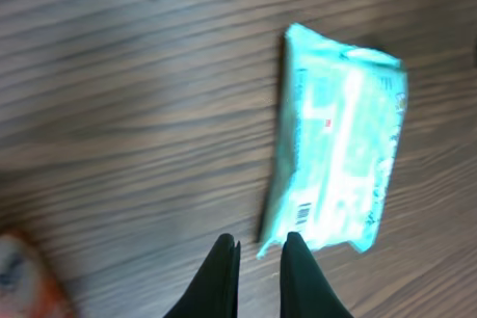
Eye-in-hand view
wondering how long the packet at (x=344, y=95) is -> 0.119 m
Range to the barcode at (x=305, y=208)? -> 0.192 m
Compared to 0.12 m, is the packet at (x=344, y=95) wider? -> nope
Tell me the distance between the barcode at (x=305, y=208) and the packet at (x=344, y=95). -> 0.067 m
